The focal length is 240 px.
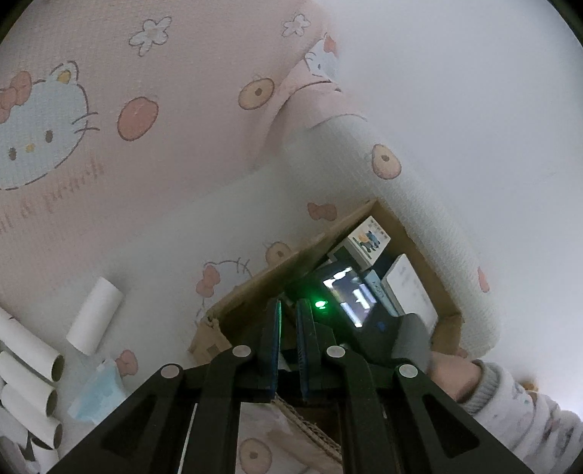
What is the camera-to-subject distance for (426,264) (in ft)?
0.992

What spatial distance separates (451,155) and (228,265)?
17.05 inches

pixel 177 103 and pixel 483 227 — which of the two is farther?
pixel 483 227

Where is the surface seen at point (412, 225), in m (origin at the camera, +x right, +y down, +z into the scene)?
(0.176, -0.018, 0.308)

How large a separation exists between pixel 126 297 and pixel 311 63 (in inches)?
18.46

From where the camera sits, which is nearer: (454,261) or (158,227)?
(454,261)

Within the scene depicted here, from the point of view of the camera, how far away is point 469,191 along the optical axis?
328 millimetres

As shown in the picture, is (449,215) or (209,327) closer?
(209,327)

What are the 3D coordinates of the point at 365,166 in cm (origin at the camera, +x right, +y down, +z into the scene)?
(10.9, -10.4, 32.0)

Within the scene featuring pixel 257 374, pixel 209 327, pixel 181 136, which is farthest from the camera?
pixel 181 136

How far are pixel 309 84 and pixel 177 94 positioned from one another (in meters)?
0.209

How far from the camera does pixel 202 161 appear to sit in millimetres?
370

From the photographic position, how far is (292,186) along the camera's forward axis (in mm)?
415

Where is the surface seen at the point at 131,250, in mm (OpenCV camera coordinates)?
(-238, 19, 287)

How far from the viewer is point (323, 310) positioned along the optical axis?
0.474 ft

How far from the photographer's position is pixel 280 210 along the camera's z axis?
43.6 cm

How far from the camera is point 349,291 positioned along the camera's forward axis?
16.1 centimetres

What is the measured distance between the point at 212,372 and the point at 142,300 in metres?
0.273

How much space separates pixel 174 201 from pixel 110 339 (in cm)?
24.2

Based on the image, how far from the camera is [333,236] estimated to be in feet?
0.815

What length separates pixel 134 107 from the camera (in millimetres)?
227

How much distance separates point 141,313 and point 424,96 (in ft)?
1.884

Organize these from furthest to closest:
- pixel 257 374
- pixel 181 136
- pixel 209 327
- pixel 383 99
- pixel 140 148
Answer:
pixel 383 99 → pixel 181 136 → pixel 140 148 → pixel 209 327 → pixel 257 374
